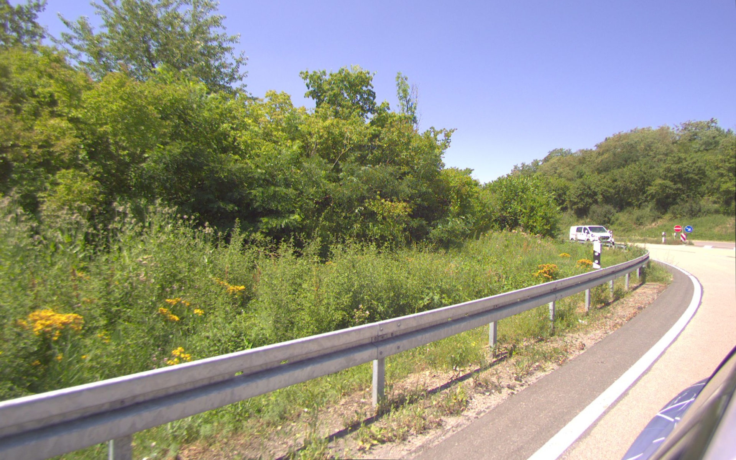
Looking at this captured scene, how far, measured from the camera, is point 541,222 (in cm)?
2650

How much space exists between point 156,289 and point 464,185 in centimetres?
1880

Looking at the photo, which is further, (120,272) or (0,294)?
(120,272)

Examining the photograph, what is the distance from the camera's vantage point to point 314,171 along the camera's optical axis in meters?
11.0

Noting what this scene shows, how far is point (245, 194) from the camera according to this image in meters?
10.3

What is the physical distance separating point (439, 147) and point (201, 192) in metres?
11.5

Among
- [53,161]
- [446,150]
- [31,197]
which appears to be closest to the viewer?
[31,197]

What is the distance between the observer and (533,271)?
1042cm

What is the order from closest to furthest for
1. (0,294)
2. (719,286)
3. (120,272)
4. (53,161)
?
1. (0,294)
2. (120,272)
3. (53,161)
4. (719,286)

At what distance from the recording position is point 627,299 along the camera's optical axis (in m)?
8.60

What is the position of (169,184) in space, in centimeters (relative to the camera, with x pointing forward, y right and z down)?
(979, -498, -102)

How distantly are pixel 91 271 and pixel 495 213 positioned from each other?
28.7m

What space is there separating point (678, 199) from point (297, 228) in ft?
224

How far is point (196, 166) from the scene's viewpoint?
10.4 meters

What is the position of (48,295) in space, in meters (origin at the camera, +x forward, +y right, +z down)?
(4.10, -3.39, 0.73)

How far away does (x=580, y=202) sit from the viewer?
77.3m

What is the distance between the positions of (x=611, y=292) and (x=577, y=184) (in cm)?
7995

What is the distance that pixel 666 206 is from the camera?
201 ft

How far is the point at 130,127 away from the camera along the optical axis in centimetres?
800

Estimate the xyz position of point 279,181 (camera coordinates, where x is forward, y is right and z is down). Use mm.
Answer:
(10963, -2400, -1212)

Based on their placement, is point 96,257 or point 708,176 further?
point 708,176

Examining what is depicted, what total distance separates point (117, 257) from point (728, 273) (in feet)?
57.6

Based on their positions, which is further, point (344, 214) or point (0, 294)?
point (344, 214)
